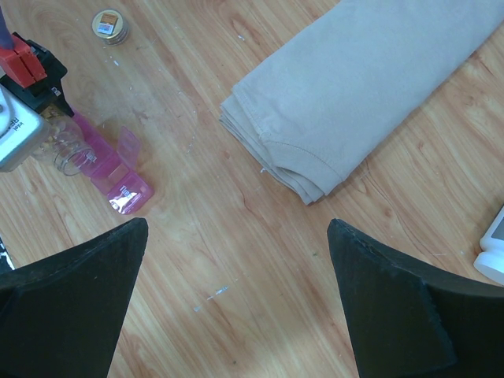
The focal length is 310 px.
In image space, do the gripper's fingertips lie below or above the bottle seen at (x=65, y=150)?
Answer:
The gripper's fingertips appear below the bottle seen at (x=65, y=150) in the picture.
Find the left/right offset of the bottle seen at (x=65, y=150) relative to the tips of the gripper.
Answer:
About 16.5 cm to the left.
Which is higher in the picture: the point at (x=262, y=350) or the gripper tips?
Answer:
In the picture, the gripper tips appear higher than the point at (x=262, y=350).
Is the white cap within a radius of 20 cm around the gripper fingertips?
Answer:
No
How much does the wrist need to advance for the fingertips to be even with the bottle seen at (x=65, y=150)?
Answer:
Around 12.7 cm forward.
